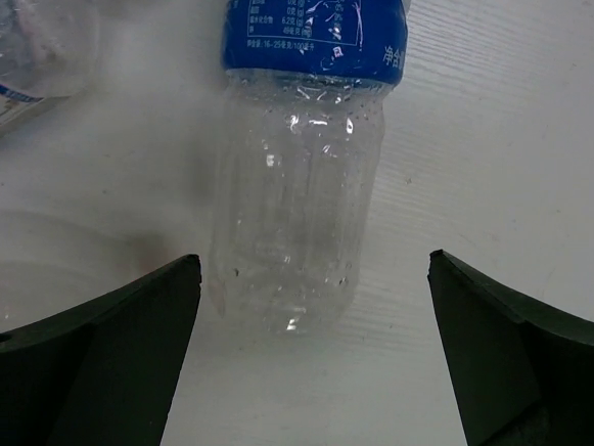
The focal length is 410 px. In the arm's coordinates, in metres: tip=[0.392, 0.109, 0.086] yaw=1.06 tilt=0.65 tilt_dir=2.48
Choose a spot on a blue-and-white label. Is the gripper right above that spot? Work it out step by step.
Blue-and-white label: pixel (319, 17)
Where the gripper would land: (306, 222)
Gap right in the picture ≈ 0.005 m
Gap up in the picture ≈ 0.087 m
Picture right, in the arm's axes = (cos(yaw), sin(yaw)) = (cos(1.06), sin(1.06)) = (0.489, 0.872)
Picture up, in the arm's axes = (-sin(yaw), cos(yaw)) = (-0.872, 0.489)
Move = gap right × picture right + gap up × picture up = 0.005 × (0.489, 0.872) + 0.087 × (-0.872, 0.489) = (-0.073, 0.047) m
Goal = tip + move = (0.392, 0.109) + (-0.073, 0.047) = (0.319, 0.156) m
Length of the move = √((-0.073)² + 0.047²) = 0.087 m
Lined up (within 0.02 m)? 0.087 ≥ 0.02, so no
